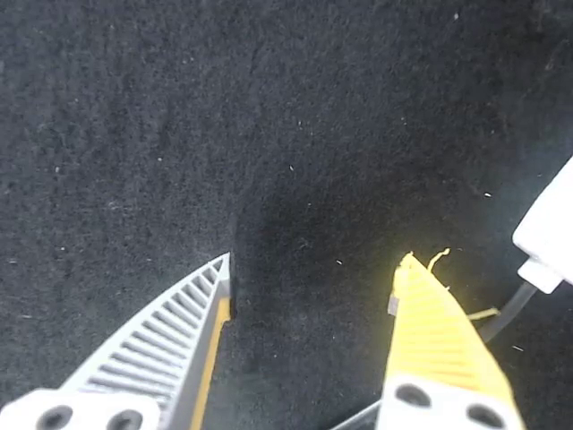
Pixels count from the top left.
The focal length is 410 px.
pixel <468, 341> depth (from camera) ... 9 centimetres
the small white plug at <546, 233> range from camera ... 13 centimetres
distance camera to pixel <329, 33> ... 12 centimetres
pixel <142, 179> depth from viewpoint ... 13 centimetres
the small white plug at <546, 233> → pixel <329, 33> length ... 9 centimetres
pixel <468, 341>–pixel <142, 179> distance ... 10 centimetres
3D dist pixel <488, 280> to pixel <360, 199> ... 5 centimetres
